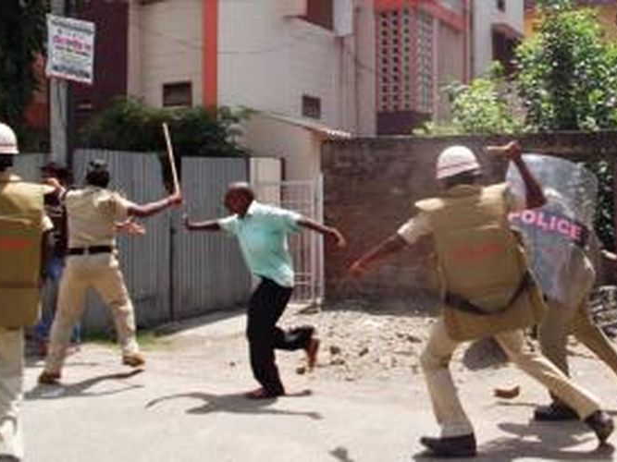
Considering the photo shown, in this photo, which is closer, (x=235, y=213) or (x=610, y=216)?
(x=235, y=213)

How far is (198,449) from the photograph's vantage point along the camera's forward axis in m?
7.01

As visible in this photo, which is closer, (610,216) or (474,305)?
(474,305)

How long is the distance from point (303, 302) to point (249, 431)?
6735mm

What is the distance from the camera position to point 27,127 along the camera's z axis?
15.9 m

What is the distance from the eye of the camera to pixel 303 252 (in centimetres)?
1441

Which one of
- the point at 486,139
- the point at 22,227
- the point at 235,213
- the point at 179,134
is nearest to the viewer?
the point at 22,227

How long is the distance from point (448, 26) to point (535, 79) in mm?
7779

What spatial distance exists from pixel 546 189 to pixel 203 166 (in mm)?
6856

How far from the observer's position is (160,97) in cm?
1941

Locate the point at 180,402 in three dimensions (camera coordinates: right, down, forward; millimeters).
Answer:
(-929, 1249, 8471)

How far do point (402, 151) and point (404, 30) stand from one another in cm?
887

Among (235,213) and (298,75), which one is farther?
(298,75)

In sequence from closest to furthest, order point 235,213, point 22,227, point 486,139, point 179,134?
point 22,227 → point 235,213 → point 486,139 → point 179,134

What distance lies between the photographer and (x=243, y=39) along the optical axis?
18894 millimetres

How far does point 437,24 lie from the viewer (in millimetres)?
22603

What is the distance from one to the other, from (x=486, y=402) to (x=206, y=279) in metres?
6.03

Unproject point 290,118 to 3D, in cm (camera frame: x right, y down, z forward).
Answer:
(-28, -180, 1863)

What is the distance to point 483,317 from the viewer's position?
6513 millimetres

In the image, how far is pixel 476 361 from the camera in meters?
9.80

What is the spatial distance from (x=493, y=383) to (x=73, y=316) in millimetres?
3371

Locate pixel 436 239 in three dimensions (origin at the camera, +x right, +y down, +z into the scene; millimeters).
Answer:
(724, 50, 6596)

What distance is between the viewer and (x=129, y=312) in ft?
30.7
